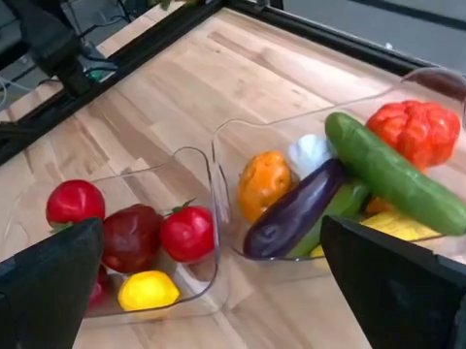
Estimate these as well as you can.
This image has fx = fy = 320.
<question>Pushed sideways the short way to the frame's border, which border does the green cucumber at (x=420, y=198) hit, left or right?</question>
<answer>right</answer>
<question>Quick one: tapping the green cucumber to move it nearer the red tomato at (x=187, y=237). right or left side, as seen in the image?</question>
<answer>right</answer>
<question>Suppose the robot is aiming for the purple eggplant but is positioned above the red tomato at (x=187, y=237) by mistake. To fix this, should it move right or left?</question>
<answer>right</answer>
